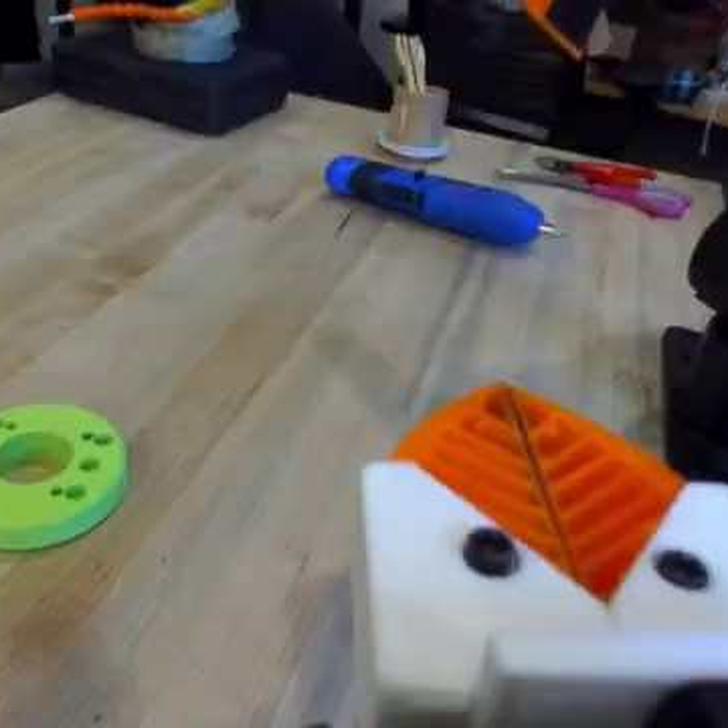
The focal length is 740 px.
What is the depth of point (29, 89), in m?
2.151
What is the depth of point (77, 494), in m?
0.354
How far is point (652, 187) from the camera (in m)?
0.801
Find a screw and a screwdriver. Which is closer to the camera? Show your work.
Screw: at (488, 544), depth ≈ 11.2 cm
Screwdriver: at (466, 209), depth ≈ 64.3 cm
Comparison: 11.2 < 64.3
Answer: screw
